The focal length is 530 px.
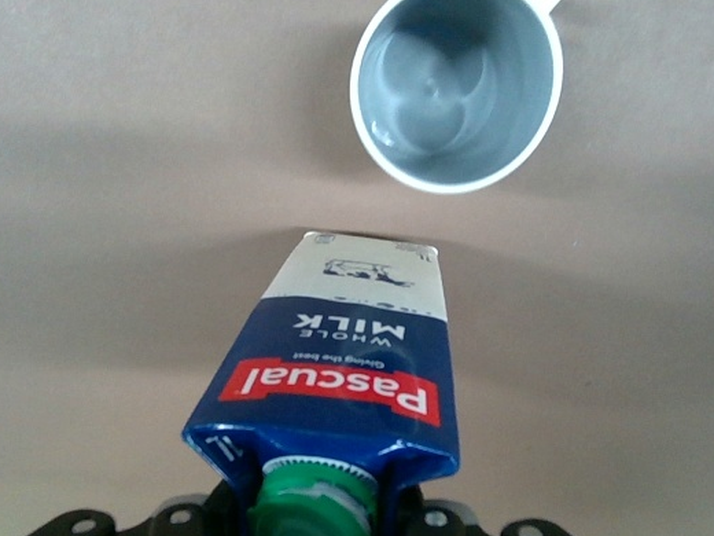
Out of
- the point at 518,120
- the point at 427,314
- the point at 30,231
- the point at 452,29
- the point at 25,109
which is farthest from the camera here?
the point at 30,231

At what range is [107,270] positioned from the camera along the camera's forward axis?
1.112 feet

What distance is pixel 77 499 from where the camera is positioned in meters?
0.40

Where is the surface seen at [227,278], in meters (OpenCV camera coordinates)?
(-0.082, 0.007, 0.338)

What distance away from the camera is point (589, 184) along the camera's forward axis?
0.31 m

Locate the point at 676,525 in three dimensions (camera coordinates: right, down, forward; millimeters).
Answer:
(239, 193, 385)

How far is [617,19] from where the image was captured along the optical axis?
0.939 feet

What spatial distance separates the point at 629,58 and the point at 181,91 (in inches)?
9.75

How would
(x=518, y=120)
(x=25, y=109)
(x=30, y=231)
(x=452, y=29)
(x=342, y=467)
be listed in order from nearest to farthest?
(x=342, y=467) → (x=518, y=120) → (x=452, y=29) → (x=25, y=109) → (x=30, y=231)

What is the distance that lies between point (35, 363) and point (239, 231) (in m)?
0.18

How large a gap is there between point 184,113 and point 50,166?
90 millimetres

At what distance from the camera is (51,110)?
310 mm

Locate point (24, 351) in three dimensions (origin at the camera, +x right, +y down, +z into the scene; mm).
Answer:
(-227, 57, 359)

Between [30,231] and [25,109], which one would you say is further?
[30,231]

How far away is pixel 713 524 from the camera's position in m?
0.38

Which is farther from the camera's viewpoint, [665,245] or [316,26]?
[665,245]

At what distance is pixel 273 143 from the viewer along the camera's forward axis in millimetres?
311

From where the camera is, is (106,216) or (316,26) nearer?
(316,26)

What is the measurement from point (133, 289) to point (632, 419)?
34.6cm

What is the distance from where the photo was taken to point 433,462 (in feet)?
0.37

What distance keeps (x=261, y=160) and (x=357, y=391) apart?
0.22m

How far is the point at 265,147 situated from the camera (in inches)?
12.29

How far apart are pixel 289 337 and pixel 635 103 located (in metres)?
0.26
